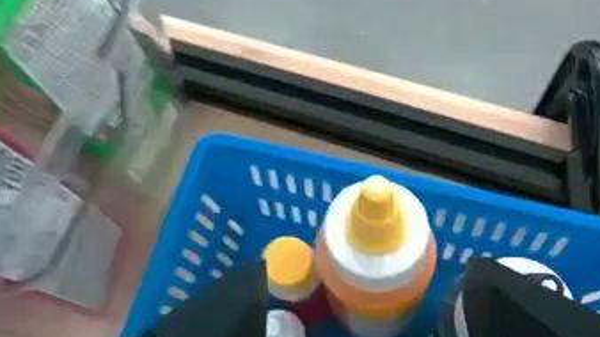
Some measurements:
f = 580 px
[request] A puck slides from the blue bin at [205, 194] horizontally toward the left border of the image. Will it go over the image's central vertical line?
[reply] No.
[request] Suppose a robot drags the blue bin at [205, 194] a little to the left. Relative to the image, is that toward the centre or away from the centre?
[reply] Away from the centre.
